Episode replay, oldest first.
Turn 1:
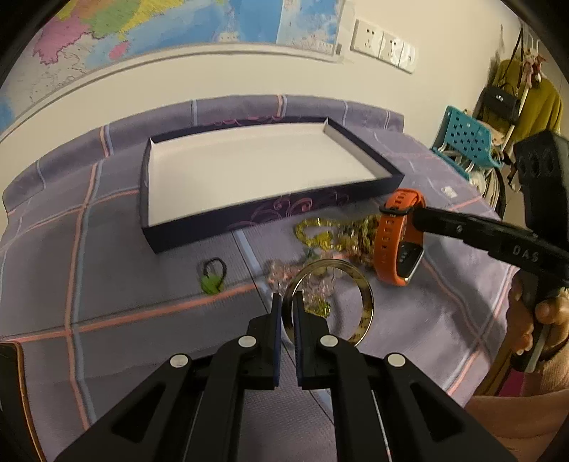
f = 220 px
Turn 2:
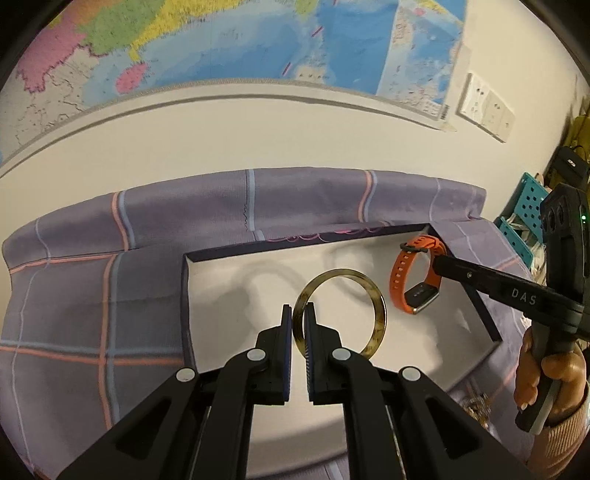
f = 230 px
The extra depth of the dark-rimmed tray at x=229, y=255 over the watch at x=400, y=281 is 4.3 cm.
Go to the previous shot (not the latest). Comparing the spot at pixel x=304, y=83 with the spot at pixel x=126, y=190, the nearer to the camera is the spot at pixel x=126, y=190.
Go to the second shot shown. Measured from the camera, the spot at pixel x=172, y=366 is 14.6 cm away.
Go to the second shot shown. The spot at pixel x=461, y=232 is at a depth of 31.8 cm.
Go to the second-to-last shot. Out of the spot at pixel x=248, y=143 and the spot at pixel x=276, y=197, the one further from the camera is the spot at pixel x=248, y=143.
